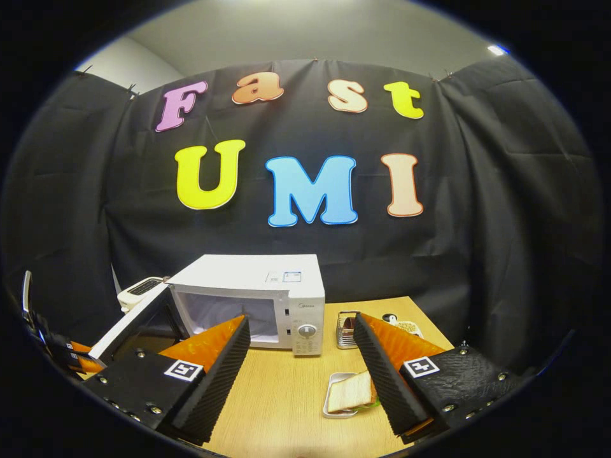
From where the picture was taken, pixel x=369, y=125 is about 71.5 centimetres away.
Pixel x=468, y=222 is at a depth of 68.8 centimetres.
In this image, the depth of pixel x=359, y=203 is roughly 75.4 centimetres.
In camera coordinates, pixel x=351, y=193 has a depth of 74.8 centimetres.
